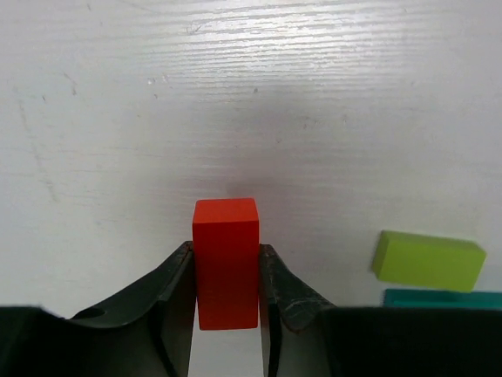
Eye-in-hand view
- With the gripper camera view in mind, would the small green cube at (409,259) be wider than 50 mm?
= Nope
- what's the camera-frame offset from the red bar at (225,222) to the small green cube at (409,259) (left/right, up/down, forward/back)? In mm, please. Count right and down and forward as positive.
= [93, 21, 54]
